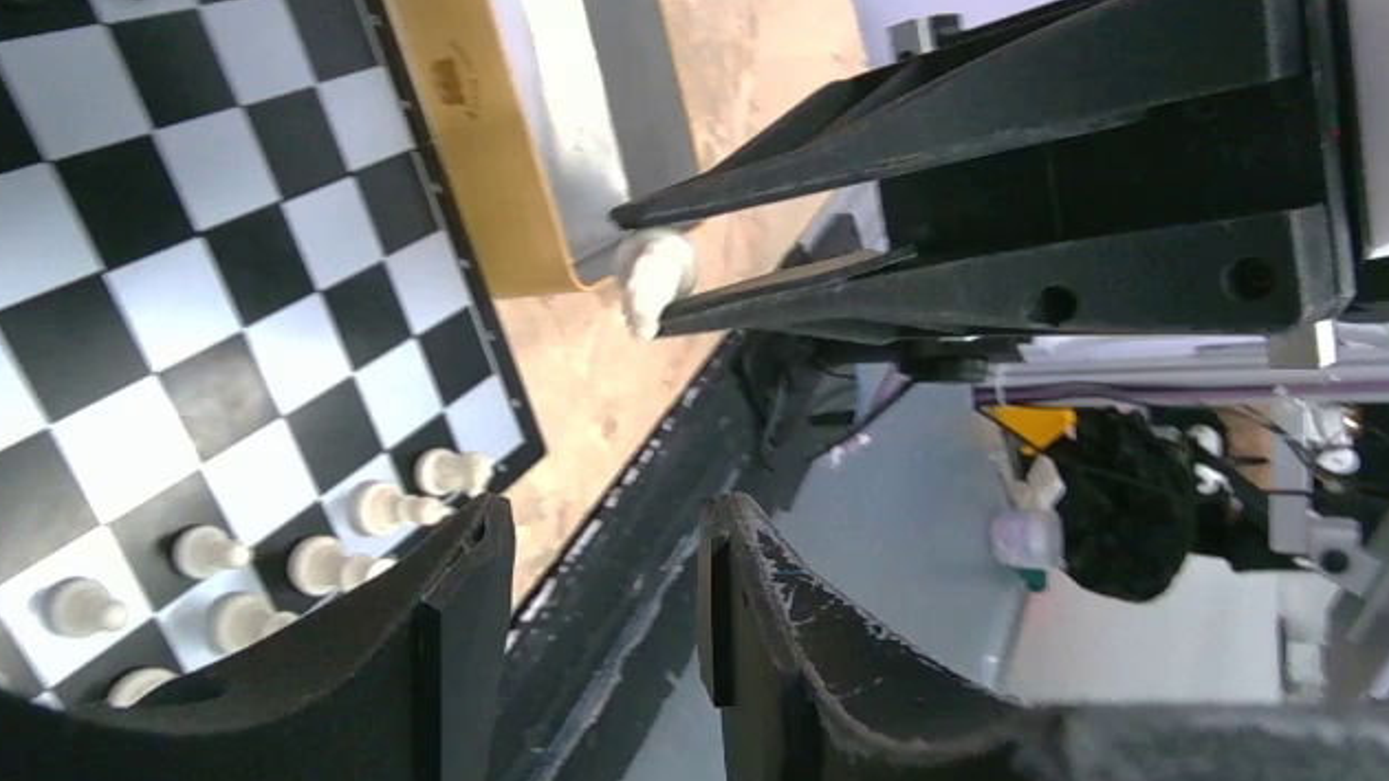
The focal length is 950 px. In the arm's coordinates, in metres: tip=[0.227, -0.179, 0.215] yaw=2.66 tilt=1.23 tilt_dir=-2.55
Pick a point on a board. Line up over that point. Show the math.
Board: at (106, 302)
Where the gripper would land: (85, 503)
Offset right in the image ≈ 0.000 m
Offset up in the image ≈ 0.056 m
Image right, in the arm's axes = (cos(yaw), sin(yaw)) = (cos(2.66), sin(2.66)) = (-0.886, 0.463)
Image up, in the arm's axes = (-sin(yaw), cos(yaw)) = (-0.463, -0.886)
Move = offset right × image right + offset up × image up = 0.000 × (-0.886, 0.463) + 0.056 × (-0.463, -0.886) = (-0.026, -0.050) m
Target = tip + move = (0.227, -0.179) + (-0.026, -0.050) = (0.201, -0.229) m
Length of the move = √((-0.026)² + (-0.050)²) = 0.056 m
Lined up before the move (within 0.02 m)? 0.056 ≥ 0.02, so no
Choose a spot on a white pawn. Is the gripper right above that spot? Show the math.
White pawn: at (86, 610)
Where the gripper would land: (85, 503)
Offset right in the image ≈ 0.003 m
Offset up in the image ≈ -0.029 m
Image right, in the arm's axes = (cos(yaw), sin(yaw)) = (cos(2.66), sin(2.66)) = (-0.886, 0.463)
Image up, in the arm's axes = (-sin(yaw), cos(yaw)) = (-0.463, -0.886)
Move = offset right × image right + offset up × image up = 0.003 × (-0.886, 0.463) + (-0.029) × (-0.463, -0.886) = (0.011, 0.027) m
Target = tip + move = (0.227, -0.179) + (0.011, 0.027) = (0.238, -0.152) m
Length of the move = √(0.011² + 0.027²) = 0.029 m
Lined up (within 0.02 m)? 0.029 ≥ 0.02, so no
